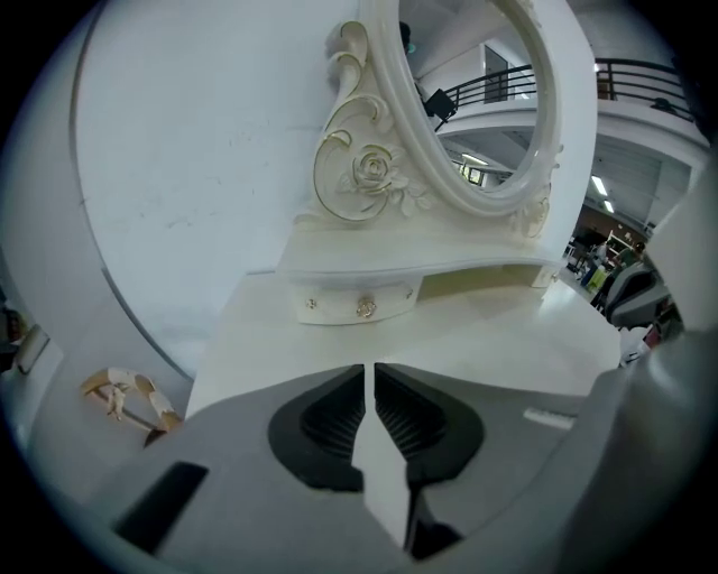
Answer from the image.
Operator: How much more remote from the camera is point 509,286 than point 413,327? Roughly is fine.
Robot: 121 millimeters
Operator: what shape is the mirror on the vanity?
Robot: Oval
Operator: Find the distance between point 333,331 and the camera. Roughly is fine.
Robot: 233 millimeters
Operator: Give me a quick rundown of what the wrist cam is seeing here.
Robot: The gripper is in front of a cream-white vanity with a mirror, a small drawer and carved floral trim with gold edging. A plain white panel stands behind it, and there's a cluttered indoor space with a railed upper level off to the right.
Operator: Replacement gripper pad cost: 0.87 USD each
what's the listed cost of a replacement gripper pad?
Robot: 0.87 USD each
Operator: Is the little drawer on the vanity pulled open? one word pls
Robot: No
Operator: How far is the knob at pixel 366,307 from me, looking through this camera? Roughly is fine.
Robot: 235 millimeters
